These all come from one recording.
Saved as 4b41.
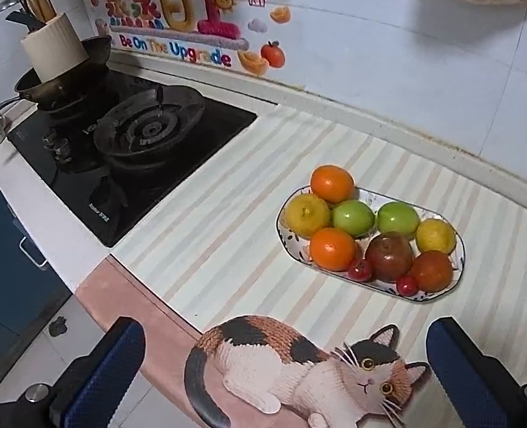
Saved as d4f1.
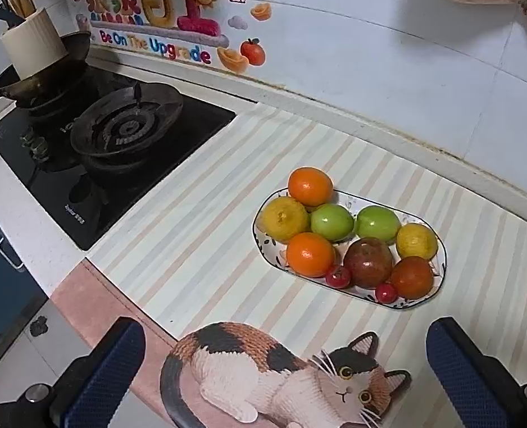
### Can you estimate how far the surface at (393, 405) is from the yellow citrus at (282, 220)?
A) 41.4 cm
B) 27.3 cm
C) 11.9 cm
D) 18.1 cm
B

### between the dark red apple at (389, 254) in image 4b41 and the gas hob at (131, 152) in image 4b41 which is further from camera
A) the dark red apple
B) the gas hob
B

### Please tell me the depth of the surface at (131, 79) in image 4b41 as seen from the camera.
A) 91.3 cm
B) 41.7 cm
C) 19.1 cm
A

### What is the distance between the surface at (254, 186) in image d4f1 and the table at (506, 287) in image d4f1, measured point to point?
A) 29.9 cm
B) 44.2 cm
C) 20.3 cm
B

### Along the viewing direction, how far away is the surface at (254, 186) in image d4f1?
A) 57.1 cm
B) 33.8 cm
A

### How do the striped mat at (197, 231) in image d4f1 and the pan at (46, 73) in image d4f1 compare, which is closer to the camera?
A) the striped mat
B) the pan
A

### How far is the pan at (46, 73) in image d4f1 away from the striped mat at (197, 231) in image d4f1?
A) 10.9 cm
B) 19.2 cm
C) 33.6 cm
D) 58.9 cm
D

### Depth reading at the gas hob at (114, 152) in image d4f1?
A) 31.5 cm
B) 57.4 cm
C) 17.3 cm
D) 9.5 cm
B

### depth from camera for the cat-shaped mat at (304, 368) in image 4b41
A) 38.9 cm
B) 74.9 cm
A

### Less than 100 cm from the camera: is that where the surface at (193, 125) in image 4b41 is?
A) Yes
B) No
A

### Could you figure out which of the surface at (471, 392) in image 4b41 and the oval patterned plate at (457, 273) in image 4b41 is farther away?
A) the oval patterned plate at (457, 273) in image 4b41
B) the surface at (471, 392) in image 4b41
A

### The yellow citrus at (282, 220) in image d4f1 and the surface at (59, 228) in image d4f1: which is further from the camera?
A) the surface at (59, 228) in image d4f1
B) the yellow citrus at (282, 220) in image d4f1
A

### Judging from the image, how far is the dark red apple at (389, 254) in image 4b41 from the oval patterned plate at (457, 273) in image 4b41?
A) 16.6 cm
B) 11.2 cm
B

